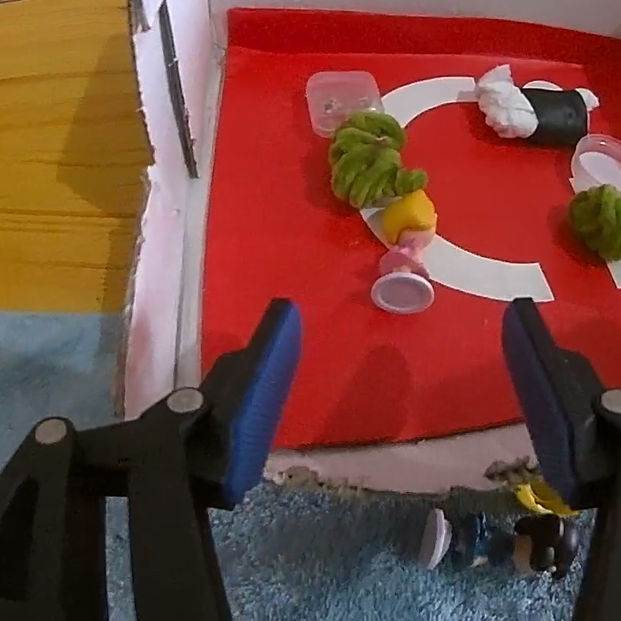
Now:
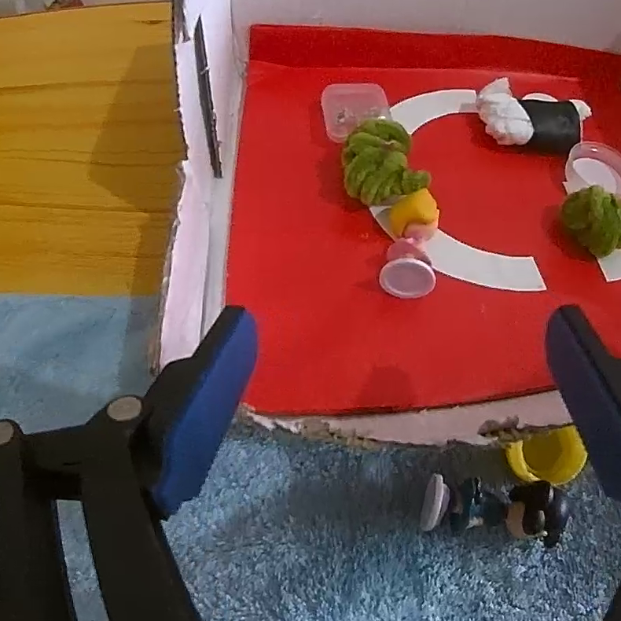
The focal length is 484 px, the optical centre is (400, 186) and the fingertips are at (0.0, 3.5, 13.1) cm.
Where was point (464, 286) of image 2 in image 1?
[465, 298]
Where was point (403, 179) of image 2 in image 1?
[397, 179]
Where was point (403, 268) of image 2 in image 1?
[398, 282]
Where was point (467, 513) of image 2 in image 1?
[471, 552]
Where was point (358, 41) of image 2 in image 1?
[346, 25]
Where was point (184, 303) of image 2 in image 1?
[153, 322]
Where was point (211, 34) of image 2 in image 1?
[180, 19]
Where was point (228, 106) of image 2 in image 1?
[204, 98]
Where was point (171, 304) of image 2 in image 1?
[138, 324]
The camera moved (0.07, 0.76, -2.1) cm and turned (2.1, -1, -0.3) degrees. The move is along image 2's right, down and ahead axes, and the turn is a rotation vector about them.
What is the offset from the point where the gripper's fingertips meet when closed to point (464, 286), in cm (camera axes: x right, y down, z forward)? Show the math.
Match in image 1: (465, 298)
Lens distortion: small
Corrected for the turn = (465, 298) rotated by (-2.1, 1, 0.3) degrees = (474, 318)
Disparity in y = 318 - 286 = 32 px
Pixels from centre = 318 - 186 = 132 px
Depth = (focal length * move down - pixels from centre * move ahead) / disparity = (484 * 0.76 - 132 * (-2.1)) / 32 = (367.84 - (-277.2)) / 32 = 645.04 / 32 = 20.2 cm
Right of the camera = (x - centre x) * depth / focal length = (464 - 400) * 20.2 / 484 = 2.7 cm
Down from the camera = (y - centre y) * depth / focal length = (286 - 186) * 20.2 / 484 = 4.2 cm
Offset = (right, down, depth) - fingertips = (2.7, 4.2, 20.2) - (0.0, 3.5, 13.1) = (2.7, 0.7, 7.1) cm
Between the fingers? no
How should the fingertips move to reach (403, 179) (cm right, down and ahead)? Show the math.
Match in image 1: (397, 179)
Lens distortion: small
Corrected for the turn = (397, 179) rotated by (-2.1, 1, 0.3) degrees = (405, 197)
Disparity in y = 197 - 179 = 18 px
Pixels from centre = 197 - 186 = 11 px
Depth = (focal length * move down - pixels from centre * move ahead) / disparity = (484 * 0.76 - 11 * (-2.1)) / 18 = (367.84 - (-23.1)) / 18 = 390.94 / 18 = 21.7 cm
Right of the camera = (x - centre x) * depth / focal length = (403 - 400) * 21.7 / 484 = 0.1 cm
Down from the camera = (y - centre y) * depth / focal length = (179 - 186) * 21.7 / 484 = -0.3 cm
Offset = (right, down, depth) - fingertips = (0.1, -0.3, 21.7) - (0.0, 3.5, 13.1) = (0.1, -3.8, 8.6) cm
Between the fingers? no
